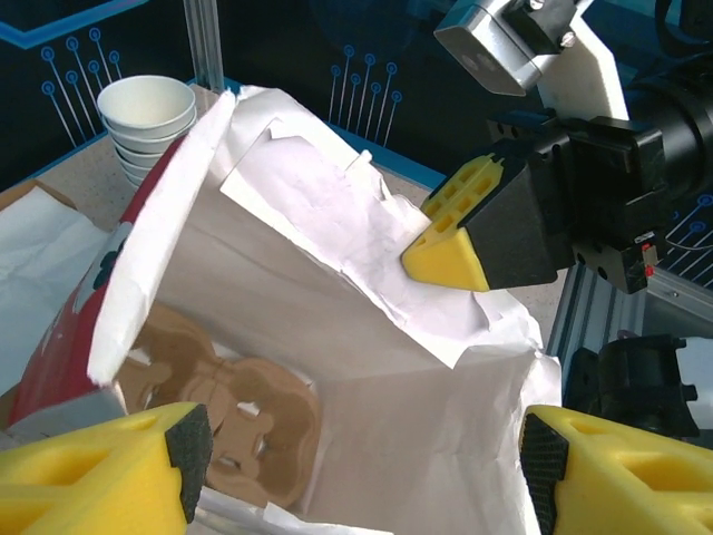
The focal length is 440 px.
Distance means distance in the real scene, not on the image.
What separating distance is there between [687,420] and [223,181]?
397 mm

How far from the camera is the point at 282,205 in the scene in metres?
0.196

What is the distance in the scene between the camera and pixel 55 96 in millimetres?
587

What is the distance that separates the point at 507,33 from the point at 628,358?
341 mm

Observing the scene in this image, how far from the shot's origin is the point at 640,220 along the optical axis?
165mm

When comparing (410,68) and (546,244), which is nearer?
(546,244)

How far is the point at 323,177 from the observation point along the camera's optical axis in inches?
7.56

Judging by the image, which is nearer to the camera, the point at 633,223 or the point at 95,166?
the point at 633,223

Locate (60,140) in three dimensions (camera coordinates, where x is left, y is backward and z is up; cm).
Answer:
(43.0, -62.3, 18.3)

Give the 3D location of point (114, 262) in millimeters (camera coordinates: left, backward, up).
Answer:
(69, -123, 1)

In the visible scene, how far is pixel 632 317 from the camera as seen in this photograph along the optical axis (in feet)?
1.922

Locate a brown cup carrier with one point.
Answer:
(223, 412)

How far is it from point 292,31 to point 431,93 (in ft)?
0.809

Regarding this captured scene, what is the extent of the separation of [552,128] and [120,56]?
2.246 feet

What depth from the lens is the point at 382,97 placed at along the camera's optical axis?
0.688 metres

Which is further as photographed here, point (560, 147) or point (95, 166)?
point (95, 166)

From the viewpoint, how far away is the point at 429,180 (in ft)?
2.330

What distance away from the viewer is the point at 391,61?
2.100 ft
